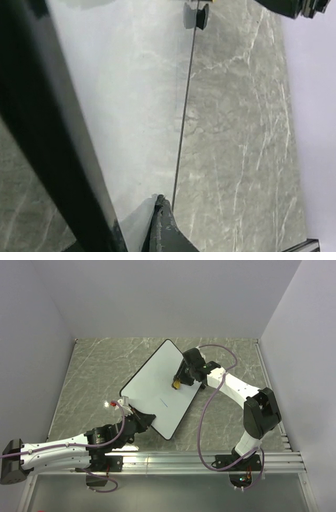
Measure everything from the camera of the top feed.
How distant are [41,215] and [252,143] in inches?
15.05

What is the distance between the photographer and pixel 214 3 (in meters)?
0.537

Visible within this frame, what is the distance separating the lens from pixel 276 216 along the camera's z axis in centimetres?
58.5

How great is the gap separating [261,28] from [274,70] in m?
0.082

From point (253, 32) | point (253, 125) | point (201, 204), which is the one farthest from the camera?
point (253, 32)

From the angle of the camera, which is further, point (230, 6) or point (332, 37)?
point (332, 37)

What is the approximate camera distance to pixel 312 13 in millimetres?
281

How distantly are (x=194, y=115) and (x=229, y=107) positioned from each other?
95 mm

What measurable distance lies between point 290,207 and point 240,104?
234 mm

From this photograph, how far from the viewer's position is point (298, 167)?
0.703m

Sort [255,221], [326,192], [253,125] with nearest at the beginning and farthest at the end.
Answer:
[255,221] < [253,125] < [326,192]

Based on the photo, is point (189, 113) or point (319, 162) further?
point (319, 162)

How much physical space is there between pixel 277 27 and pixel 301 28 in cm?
8.5

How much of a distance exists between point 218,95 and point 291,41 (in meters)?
0.386

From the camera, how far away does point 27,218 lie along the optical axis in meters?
0.251

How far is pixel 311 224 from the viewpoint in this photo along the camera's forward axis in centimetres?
73.0

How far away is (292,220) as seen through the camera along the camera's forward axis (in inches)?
25.04

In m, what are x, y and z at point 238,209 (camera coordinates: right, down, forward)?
(0.102, 0.121, 0.492)

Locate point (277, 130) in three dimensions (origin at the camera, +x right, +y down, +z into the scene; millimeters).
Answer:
(202, 9, 647)

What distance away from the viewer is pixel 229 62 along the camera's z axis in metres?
0.541

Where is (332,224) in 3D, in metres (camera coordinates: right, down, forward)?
(0.338, 0.203, 0.704)

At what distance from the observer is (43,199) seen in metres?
0.263

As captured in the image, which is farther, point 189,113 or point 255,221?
point 255,221
